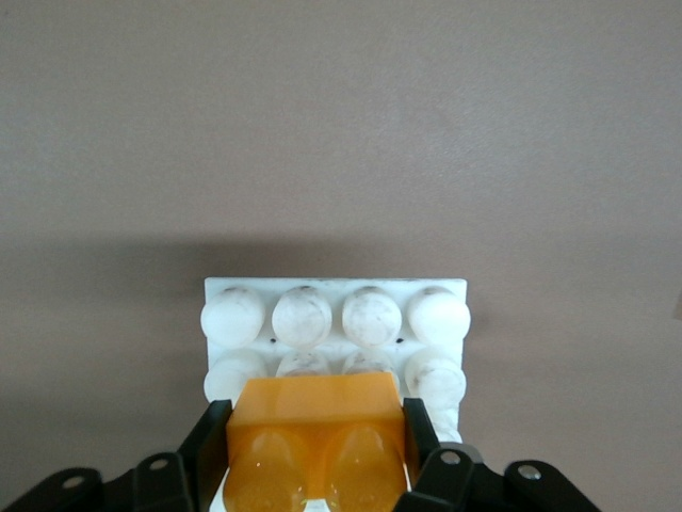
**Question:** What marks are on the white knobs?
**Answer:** Some of the white knobs have faint grey smudges on them.

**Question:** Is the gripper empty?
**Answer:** No, it's holding something orange.

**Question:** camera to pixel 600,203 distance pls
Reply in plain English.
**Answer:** Pixel 600,203 appears at a camera distance of 21.0 centimeters.

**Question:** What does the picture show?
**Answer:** A black gripper holds a shiny orange block over a white base with rows of round knobs, on a plain greyish-brown surface.

